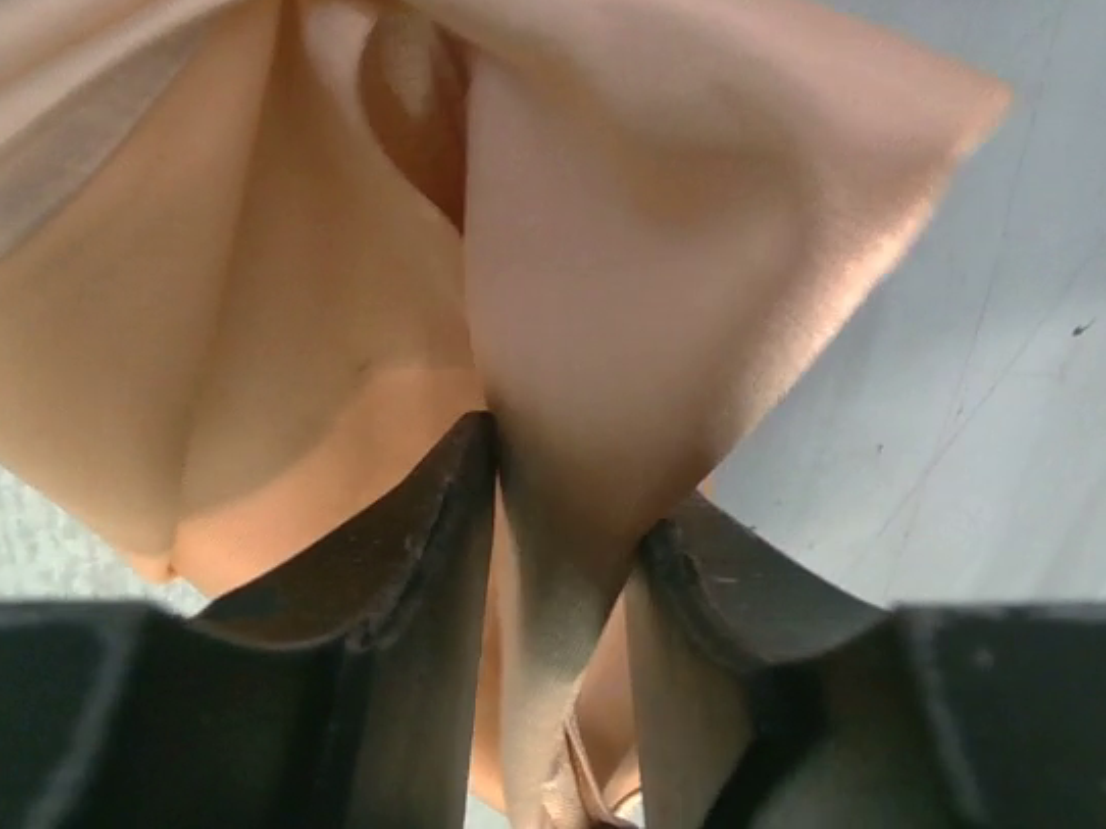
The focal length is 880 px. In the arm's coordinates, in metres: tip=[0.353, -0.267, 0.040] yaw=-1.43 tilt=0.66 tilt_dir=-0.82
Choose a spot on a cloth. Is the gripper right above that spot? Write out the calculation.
Cloth: at (396, 150)
Spot straight below the gripper: (473, 373)
Gap right in the picture ~ -0.017 m
Gap up in the picture ~ 0.051 m
Picture right, in the arm's axes = (cos(yaw), sin(yaw)) = (cos(-1.43), sin(-1.43)) = (0.140, -0.990)
Picture up, in the arm's axes = (-sin(yaw), cos(yaw)) = (0.990, 0.140)
Move = gap right * picture right + gap up * picture up = -0.017 * (0.140, -0.990) + 0.051 * (0.990, 0.140) = (0.048, 0.024) m
Goal = tip + move = (0.353, -0.267) + (0.048, 0.024) = (0.401, -0.243) m
Distance to move = sqrt(0.048**2 + 0.024**2) = 0.054 m
Lined up (within 0.02 m)? 0.054 >= 0.02, so no
